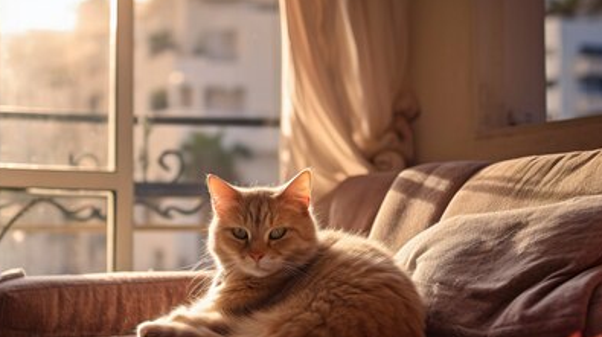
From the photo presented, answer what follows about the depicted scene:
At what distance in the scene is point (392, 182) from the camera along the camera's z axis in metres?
3.05

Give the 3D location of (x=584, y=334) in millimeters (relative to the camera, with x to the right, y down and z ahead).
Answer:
(497, 292, 1881)

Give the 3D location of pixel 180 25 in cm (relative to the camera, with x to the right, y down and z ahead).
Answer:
(-302, -359, 2638)

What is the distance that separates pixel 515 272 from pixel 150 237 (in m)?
21.7

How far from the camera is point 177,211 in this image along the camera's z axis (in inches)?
194

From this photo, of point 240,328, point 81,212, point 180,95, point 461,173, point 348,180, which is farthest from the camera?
point 180,95

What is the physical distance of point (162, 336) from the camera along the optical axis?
2277 mm

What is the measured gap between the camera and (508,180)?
2470 mm

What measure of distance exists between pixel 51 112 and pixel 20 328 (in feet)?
4.59

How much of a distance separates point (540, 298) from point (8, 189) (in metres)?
2.30

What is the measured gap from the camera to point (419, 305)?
81.6 inches

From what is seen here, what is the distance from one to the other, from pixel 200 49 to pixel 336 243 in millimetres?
24274

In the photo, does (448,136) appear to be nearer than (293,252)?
No

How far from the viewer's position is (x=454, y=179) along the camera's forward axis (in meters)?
2.74

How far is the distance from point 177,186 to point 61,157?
1.55m

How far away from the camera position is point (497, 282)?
6.80ft

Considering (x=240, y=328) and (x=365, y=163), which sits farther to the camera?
(x=365, y=163)

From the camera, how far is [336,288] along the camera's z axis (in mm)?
2078

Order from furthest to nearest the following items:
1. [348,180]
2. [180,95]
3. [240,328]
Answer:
[180,95] → [348,180] → [240,328]

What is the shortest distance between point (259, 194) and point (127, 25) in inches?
62.9

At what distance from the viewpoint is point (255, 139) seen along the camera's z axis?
80.9 feet

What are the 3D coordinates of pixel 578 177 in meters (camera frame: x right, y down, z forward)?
(0.58, 0.02, 2.25)

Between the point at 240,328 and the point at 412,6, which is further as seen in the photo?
the point at 412,6
